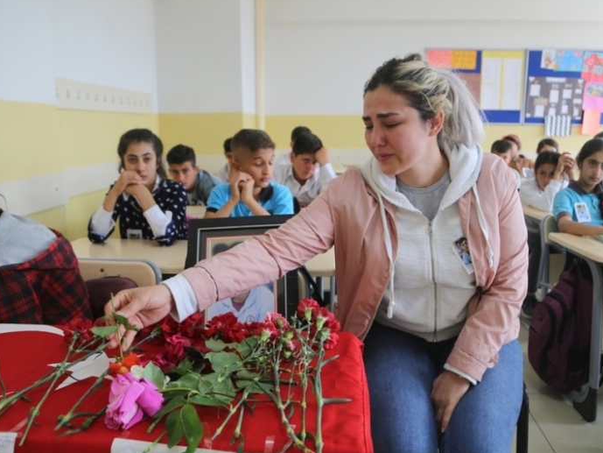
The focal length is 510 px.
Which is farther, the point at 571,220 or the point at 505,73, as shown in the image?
the point at 505,73

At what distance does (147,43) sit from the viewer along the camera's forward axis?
4600 mm

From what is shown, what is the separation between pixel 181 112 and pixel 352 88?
2.00 metres

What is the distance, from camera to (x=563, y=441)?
2080mm

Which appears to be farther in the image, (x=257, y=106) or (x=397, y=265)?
(x=257, y=106)

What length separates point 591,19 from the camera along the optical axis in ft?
18.4

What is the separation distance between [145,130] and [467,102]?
1.90 meters

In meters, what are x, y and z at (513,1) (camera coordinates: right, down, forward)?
(2.30, -2.44, 5.56)

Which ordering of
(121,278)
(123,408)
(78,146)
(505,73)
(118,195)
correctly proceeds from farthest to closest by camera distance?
(505,73), (78,146), (118,195), (121,278), (123,408)

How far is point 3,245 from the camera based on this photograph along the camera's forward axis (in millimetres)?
1457

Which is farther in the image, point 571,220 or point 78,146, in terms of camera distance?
point 78,146

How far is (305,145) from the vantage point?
12.0 feet

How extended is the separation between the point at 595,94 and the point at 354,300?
5.73 metres

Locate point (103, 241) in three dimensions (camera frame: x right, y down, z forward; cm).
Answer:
(-98, 7, 256)

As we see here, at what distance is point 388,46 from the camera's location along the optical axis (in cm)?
573

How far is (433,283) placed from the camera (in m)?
1.36

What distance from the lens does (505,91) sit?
584 cm

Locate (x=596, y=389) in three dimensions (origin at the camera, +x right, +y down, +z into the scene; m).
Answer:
(1.27, 0.70, 2.19)

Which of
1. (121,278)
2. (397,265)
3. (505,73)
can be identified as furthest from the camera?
(505,73)

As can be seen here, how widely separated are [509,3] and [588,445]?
16.2 feet

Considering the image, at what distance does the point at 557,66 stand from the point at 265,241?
5.66 metres

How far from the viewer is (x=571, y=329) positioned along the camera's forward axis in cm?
231

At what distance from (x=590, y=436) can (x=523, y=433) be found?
1.02 meters
